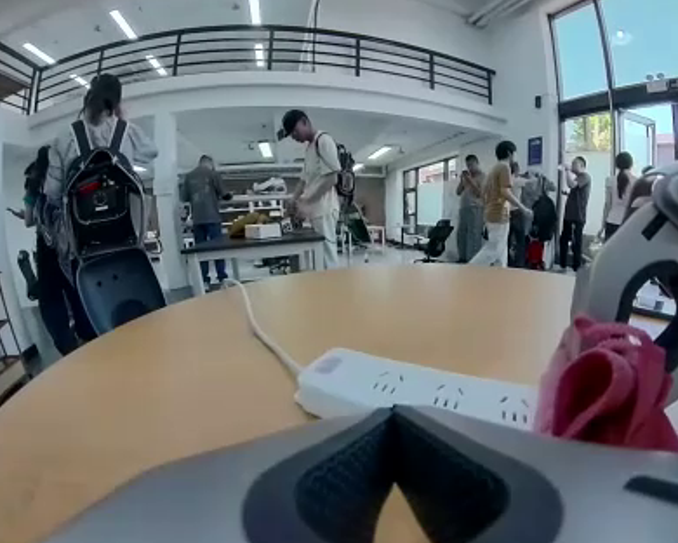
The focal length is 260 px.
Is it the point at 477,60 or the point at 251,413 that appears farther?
the point at 477,60

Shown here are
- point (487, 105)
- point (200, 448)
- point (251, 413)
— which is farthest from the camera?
point (487, 105)

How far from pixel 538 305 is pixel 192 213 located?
3477 mm

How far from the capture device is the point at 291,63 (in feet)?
10.61

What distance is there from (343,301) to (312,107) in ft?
11.80

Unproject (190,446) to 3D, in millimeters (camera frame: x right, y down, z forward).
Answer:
(-112, 123, 162)

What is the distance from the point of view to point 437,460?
70 millimetres

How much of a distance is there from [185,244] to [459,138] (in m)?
5.33

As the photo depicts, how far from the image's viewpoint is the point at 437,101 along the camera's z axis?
3469 mm

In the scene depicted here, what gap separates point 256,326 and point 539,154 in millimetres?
4843

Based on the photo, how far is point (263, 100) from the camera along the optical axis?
307.1 centimetres

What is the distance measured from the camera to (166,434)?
173 mm

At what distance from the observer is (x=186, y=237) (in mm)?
3451

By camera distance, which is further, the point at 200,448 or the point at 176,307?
the point at 176,307

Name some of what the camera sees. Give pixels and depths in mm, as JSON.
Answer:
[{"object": "strip", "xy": [419, 392], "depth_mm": 156}]

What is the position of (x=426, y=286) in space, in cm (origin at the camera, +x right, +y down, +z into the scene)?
(17.1, 2.9, 49.5)

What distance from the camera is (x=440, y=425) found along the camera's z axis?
7.8cm

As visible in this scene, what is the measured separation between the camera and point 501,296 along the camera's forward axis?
397 mm
